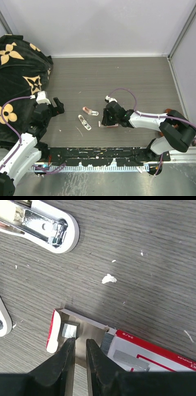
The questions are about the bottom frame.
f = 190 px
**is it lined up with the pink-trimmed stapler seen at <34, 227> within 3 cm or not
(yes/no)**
No.

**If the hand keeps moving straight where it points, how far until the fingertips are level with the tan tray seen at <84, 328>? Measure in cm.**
1.0 cm.

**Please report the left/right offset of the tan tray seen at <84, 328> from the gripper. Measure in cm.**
Right 0.4 cm.

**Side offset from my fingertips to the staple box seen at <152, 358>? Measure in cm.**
Right 4.8 cm.

